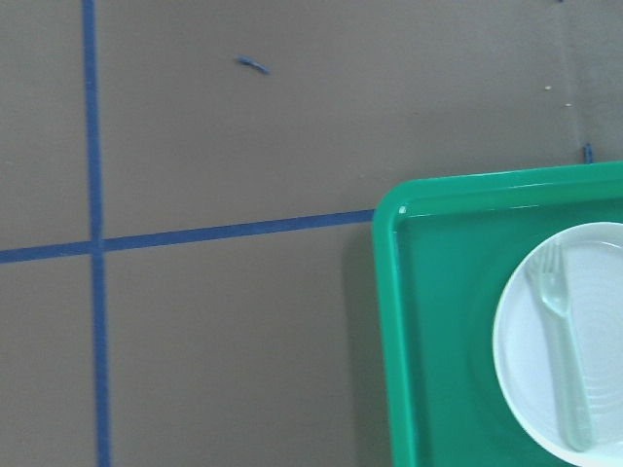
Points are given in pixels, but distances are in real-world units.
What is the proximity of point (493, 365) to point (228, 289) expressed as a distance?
0.702ft

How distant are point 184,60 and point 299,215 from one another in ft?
0.52

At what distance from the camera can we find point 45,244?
34.2 cm

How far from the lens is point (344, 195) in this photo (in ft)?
1.19

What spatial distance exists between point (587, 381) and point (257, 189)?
0.968 ft

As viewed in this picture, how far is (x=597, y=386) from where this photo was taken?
0.34 meters

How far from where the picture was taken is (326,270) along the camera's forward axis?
35.5cm

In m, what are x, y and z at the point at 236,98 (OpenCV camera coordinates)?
(-0.061, -0.111, 0.366)

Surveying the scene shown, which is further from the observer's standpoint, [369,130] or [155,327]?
[369,130]

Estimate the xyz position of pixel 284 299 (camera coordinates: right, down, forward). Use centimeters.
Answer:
(-2.1, 4.9, 35.0)

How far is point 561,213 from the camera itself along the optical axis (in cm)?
37.1

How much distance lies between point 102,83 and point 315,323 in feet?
0.84

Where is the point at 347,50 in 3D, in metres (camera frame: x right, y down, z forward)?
(0.030, -0.155, 0.377)

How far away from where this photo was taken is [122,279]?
344mm

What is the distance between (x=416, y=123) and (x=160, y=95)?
209 mm

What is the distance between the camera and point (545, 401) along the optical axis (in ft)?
1.12

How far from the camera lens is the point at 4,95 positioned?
0.35 metres

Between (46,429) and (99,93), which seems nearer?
(46,429)

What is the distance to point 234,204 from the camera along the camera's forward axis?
35.6 centimetres

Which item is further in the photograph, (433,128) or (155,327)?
(433,128)

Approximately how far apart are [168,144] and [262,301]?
5.67 inches
